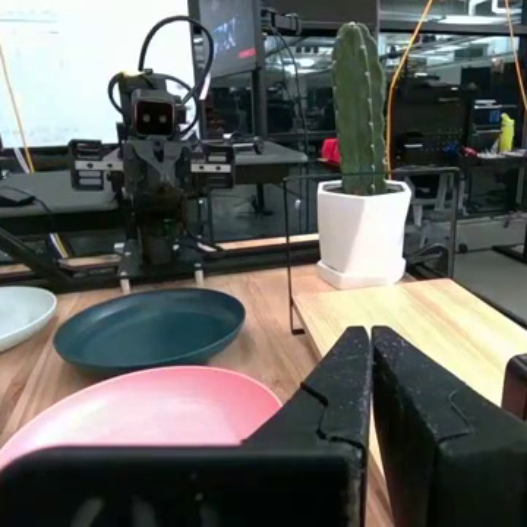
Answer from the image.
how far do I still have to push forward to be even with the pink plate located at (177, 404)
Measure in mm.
257

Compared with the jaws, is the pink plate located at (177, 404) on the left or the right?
left

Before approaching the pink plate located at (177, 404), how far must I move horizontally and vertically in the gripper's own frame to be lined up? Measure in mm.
142 left; 211 down

